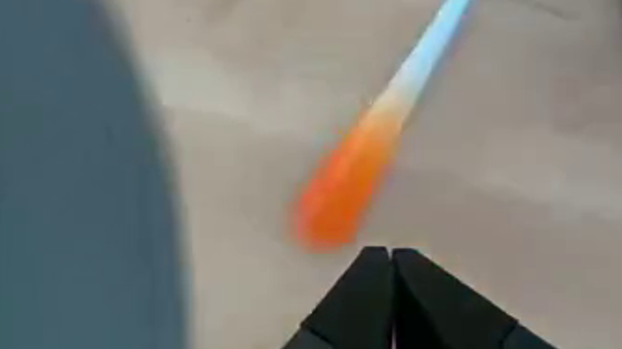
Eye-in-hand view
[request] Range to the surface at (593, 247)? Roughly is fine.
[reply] Roughly 17 cm.
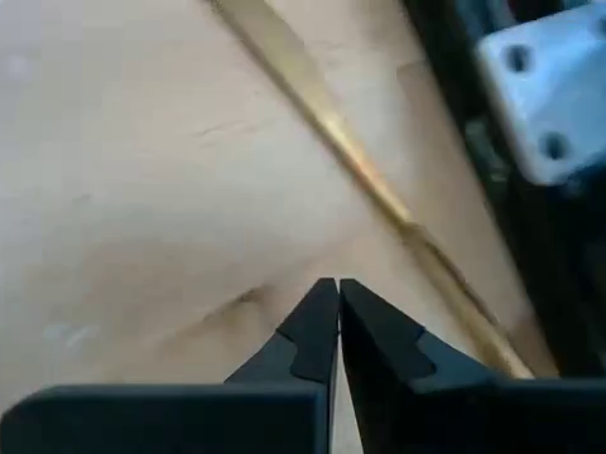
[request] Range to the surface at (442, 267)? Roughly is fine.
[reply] Roughly 14 cm.
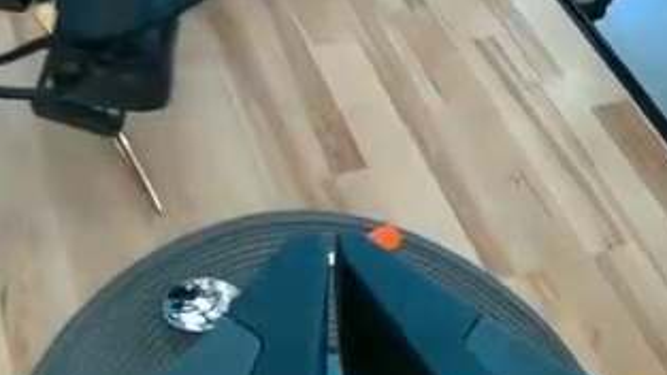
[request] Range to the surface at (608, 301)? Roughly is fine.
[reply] Roughly 51 cm.
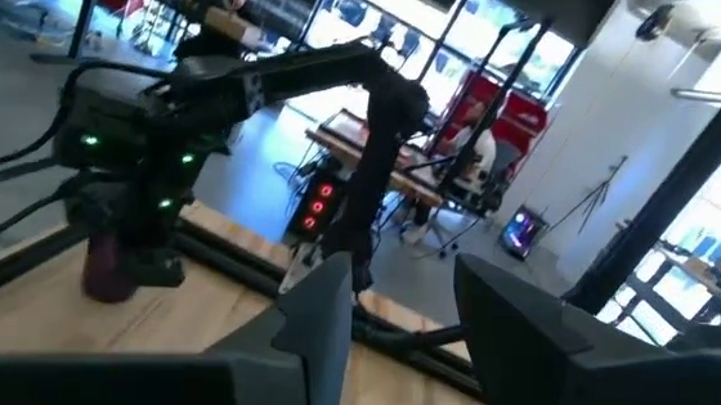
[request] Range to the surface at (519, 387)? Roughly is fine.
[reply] Roughly 7 cm.
